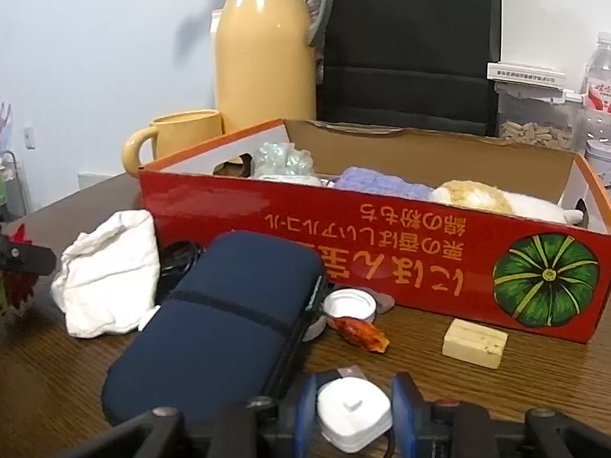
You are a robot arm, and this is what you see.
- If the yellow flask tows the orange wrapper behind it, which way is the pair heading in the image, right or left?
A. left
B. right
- A.
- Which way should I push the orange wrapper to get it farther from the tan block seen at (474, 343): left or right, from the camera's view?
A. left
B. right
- A.
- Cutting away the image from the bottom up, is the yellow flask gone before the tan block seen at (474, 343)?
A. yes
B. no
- B.
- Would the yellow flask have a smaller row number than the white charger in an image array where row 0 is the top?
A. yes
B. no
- A.
